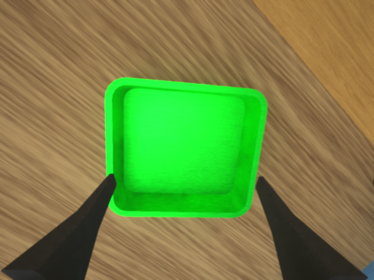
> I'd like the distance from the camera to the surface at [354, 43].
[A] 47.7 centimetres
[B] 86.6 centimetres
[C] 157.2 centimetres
B
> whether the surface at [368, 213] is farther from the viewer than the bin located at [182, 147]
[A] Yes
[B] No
A
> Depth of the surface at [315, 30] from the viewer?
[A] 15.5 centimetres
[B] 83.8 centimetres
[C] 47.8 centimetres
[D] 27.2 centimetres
B
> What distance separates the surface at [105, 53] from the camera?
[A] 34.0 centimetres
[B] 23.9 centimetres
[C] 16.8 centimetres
B
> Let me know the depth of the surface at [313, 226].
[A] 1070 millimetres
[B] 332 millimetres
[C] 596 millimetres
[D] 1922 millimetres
B
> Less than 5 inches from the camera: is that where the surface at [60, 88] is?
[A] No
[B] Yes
A
